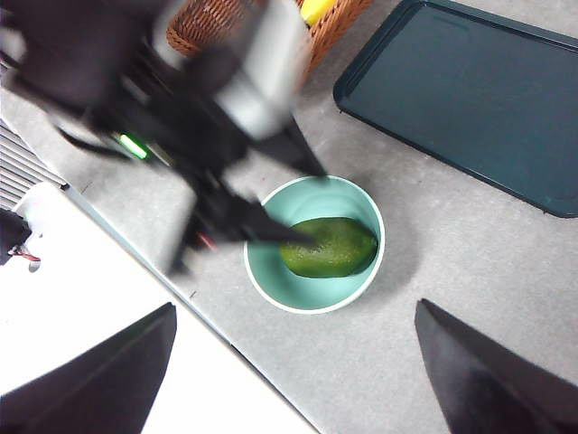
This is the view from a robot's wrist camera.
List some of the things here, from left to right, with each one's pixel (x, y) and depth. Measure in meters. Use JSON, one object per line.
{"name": "brown wicker basket", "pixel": [198, 23], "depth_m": 0.506}
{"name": "mint green bowl", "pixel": [299, 200], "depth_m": 0.377}
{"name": "green avocado", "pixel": [343, 247], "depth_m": 0.331}
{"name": "dark green tray", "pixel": [494, 99], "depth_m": 0.386}

